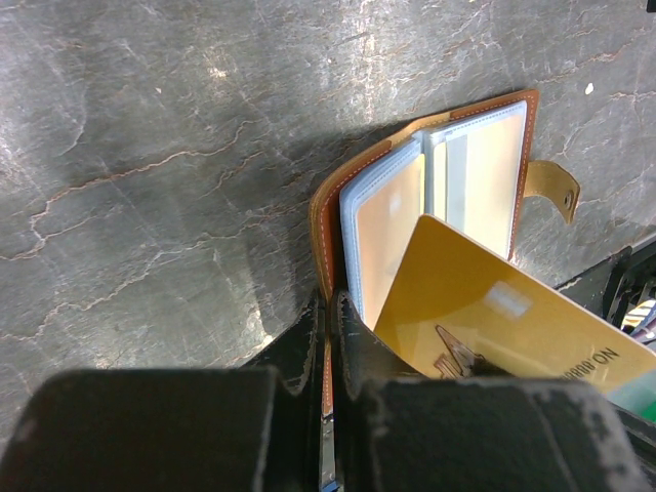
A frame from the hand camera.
The distance between the lens and the spot at pixel (x=336, y=342) is 9.5 cm.
The distance between the lens and the spot at pixel (x=412, y=212) is 16.6 cm.
The distance between the lens and the spot at pixel (x=110, y=136) is 11.5 cm.
The distance between the lens and the spot at pixel (x=495, y=227) is 21.6 cm.
The distance between the lens and the spot at pixel (x=495, y=138) is 18.7 cm.
The distance between the lens and the spot at pixel (x=66, y=97) is 10.6 cm.
The spot at pixel (x=194, y=32) has a depth from the camera of 11.5 cm.
